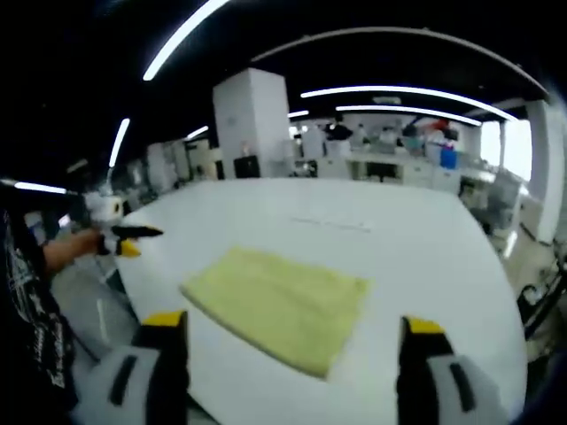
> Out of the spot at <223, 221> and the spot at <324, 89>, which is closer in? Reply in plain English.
From the camera's viewpoint, the closer of the spot at <223, 221> and the spot at <324, 89> is the spot at <223, 221>.
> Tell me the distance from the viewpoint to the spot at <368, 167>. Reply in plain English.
The depth of the spot at <368, 167> is 307cm.
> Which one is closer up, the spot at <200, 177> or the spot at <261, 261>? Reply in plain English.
Checking the spot at <200, 177> against the spot at <261, 261>, the one with less depth is the spot at <261, 261>.
